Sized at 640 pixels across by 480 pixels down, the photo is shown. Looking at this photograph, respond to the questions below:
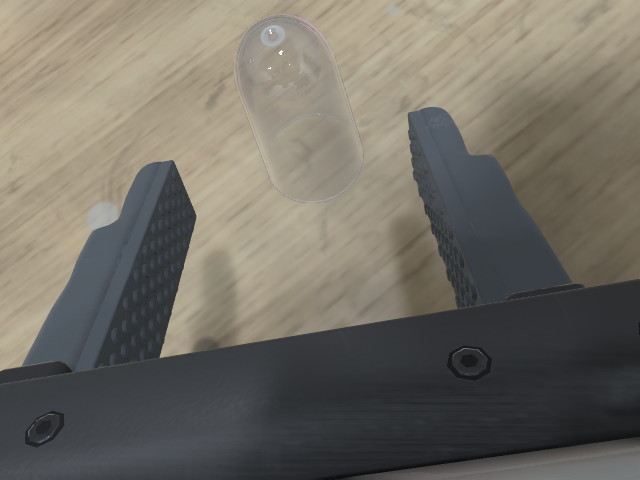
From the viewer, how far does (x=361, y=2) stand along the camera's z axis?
0.249m

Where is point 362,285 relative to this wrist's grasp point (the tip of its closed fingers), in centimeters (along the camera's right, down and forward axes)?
(2.3, 3.8, 5.7)

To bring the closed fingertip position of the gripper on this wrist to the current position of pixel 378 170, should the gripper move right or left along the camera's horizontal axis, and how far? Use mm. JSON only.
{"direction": "right", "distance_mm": 31}

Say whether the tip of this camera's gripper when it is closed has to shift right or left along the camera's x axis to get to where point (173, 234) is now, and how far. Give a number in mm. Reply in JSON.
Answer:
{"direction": "left", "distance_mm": 30}

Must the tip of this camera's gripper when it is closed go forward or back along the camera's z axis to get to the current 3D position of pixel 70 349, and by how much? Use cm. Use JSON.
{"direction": "back", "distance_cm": 5.8}

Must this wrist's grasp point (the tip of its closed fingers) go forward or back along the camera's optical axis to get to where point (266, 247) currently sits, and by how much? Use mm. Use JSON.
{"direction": "forward", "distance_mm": 67}

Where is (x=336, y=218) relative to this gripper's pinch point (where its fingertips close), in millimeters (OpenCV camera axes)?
(13, 12, 67)

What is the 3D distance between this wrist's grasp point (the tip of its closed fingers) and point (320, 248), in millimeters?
68

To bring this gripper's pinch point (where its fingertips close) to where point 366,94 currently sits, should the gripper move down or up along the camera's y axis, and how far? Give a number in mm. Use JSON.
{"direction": "up", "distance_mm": 43}

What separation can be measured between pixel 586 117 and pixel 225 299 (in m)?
0.162

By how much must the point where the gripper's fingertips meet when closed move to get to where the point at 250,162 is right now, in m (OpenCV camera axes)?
(-0.023, -0.013, 0.080)

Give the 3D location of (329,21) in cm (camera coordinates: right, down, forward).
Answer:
(0.4, -10.1, 24.8)

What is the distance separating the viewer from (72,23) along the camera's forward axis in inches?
10.63

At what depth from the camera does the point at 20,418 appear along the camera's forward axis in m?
0.066

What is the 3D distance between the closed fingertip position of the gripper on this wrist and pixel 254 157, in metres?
0.085

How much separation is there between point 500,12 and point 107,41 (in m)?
0.185

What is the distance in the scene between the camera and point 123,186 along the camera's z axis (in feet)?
0.777

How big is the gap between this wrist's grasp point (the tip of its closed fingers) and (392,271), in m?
0.074

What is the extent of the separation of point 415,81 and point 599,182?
0.278ft

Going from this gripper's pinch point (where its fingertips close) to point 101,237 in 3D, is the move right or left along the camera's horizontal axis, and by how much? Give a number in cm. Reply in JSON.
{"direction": "left", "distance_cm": 4.2}
